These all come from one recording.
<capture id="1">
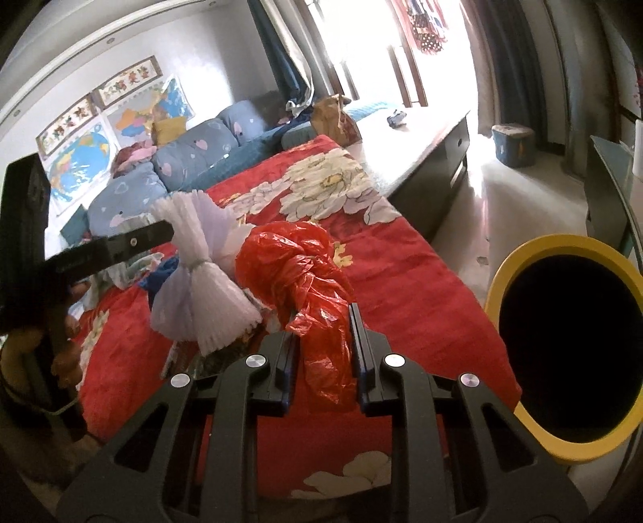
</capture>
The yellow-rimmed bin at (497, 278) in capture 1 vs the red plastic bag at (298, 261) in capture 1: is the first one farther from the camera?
yes
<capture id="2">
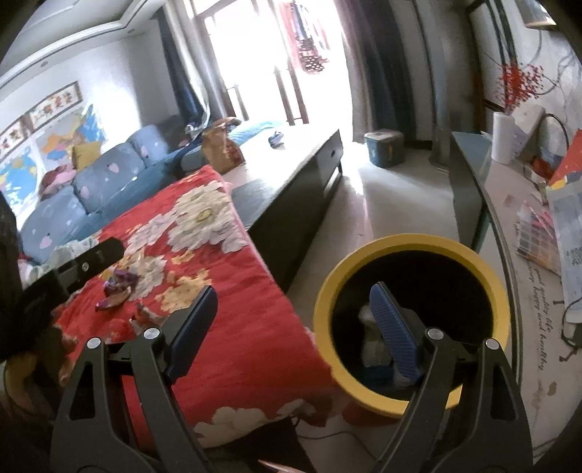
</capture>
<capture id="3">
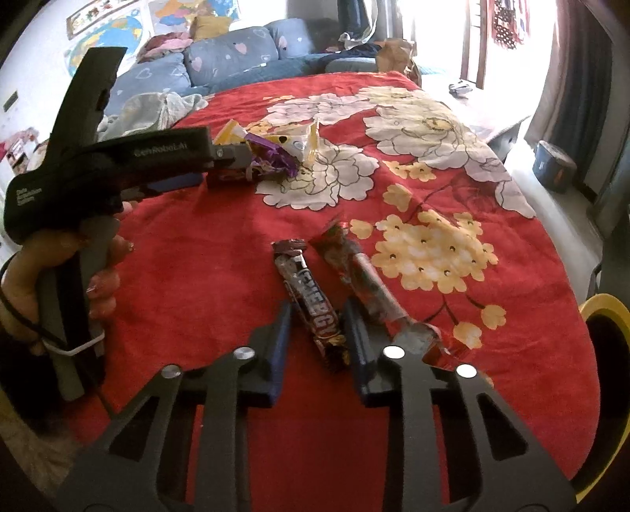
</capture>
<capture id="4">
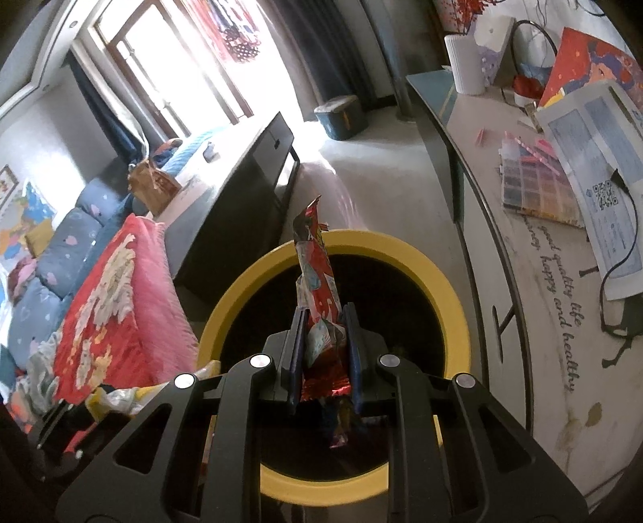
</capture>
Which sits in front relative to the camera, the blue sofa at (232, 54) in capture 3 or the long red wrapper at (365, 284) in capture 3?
the long red wrapper
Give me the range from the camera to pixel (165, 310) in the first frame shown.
183 mm
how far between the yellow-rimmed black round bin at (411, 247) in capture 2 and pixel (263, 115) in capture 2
2718 mm
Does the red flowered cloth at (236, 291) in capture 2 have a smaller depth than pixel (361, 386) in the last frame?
no
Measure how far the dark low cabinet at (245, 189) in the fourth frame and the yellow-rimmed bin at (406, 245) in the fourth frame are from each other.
835 mm
